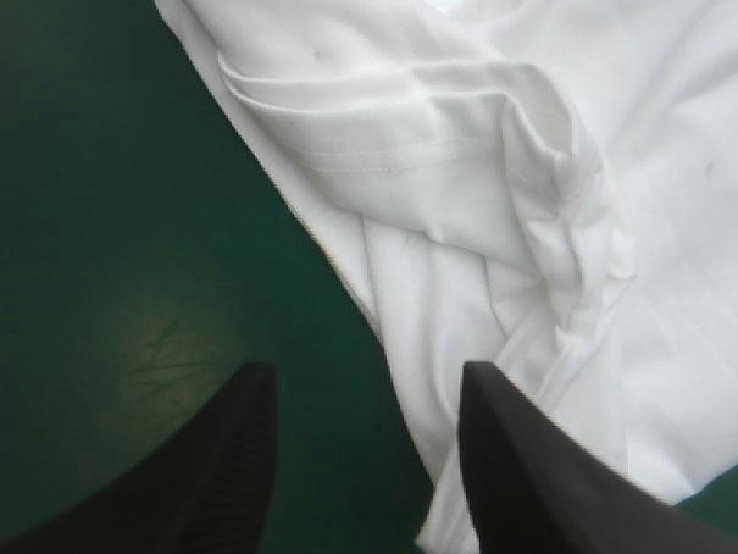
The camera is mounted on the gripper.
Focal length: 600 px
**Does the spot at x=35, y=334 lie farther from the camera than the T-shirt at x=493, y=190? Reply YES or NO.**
YES.

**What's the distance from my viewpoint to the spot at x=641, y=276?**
About 20.2 cm from the camera.

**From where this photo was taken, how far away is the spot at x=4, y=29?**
20.9 cm or so.

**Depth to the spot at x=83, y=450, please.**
Around 22.5 cm.

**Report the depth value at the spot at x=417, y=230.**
Somewhere near 20.2 cm.

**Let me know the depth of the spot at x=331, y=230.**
Depth: 20.8 cm.

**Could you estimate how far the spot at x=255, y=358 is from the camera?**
21.8 cm.

